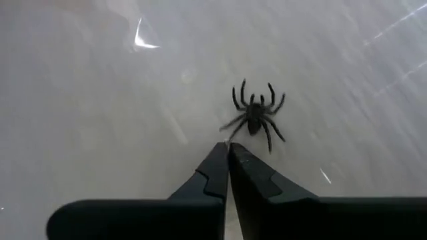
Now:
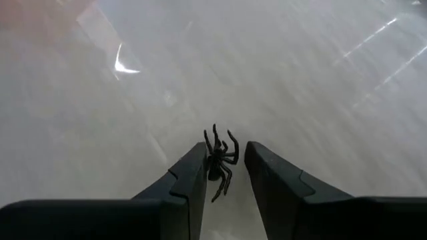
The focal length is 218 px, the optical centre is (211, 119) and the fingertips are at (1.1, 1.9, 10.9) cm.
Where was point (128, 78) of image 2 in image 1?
[147, 54]
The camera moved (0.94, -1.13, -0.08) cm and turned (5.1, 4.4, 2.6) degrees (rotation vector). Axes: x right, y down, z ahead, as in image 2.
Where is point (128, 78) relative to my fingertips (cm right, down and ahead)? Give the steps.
Match in image 1: (147, 54)
Lens distortion: small
Corrected for the turn = (147, 54) rotated by (-5.1, -4.4, -2.6) degrees = (127, 77)
Parallax in x = 127 - 128 = -1 px, too small to triangulate
Depth ≈ 12.6 cm
Right of the camera = (x - centre x) · depth / focal length = (128 - 211) · 12.6 / 218 = -4.8 cm
Down from the camera = (y - centre y) · depth / focal length = (78 - 119) · 12.6 / 218 = -2.4 cm
From the fingertips = (right, down, depth) - fingertips = (-4.8, -2.4, 12.6) - (1.1, 1.9, 10.9) = (-5.9, -4.3, 1.7) cm
Between the fingers? no
